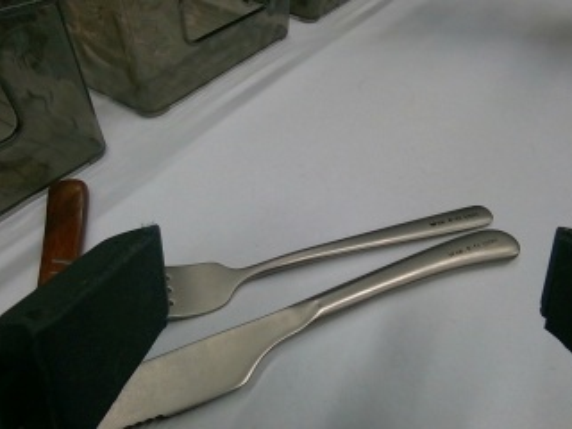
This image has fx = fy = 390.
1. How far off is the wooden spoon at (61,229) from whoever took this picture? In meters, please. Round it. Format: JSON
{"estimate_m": 0.17}
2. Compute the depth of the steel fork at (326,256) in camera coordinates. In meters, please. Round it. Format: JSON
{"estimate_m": 0.17}
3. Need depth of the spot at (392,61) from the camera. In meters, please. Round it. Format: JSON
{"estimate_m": 0.30}
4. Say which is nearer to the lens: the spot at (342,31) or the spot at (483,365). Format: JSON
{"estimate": "spot at (483,365)"}
